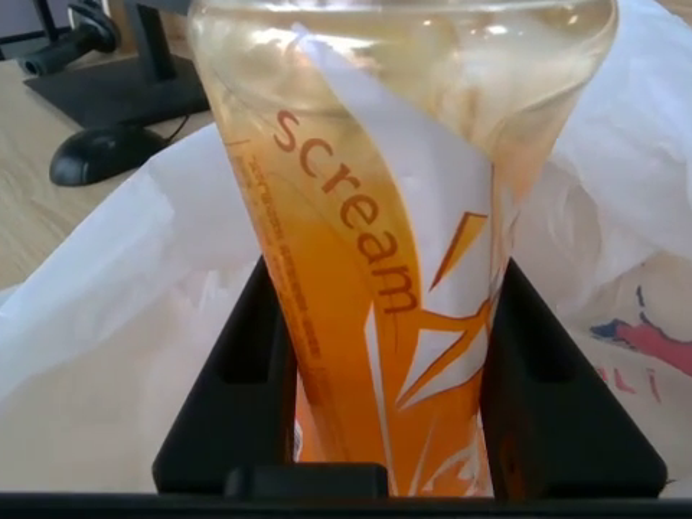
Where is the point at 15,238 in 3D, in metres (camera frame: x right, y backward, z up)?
(-0.204, -0.286, 0.013)

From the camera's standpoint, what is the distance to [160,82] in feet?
1.638

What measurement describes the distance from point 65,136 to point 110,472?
0.344m

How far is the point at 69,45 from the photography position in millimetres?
613

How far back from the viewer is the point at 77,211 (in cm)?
31.5

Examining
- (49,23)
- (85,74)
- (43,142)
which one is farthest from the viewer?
(49,23)

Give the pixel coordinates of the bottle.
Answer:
[378, 289]

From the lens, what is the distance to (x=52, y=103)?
18.84 inches

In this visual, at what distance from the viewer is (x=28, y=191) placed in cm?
33.5

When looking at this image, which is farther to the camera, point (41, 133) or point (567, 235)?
point (41, 133)

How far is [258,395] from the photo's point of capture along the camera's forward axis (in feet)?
0.250

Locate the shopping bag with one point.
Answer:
(46,375)

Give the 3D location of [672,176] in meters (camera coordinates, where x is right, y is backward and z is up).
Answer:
(0.118, -0.167, 0.030)

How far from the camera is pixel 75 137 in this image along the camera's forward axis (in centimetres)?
35.5

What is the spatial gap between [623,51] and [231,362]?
7.28 inches

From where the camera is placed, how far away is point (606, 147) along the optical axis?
0.180m

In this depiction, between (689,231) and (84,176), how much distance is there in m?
0.365

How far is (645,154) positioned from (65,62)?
68.3cm

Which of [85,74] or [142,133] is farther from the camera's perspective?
[85,74]
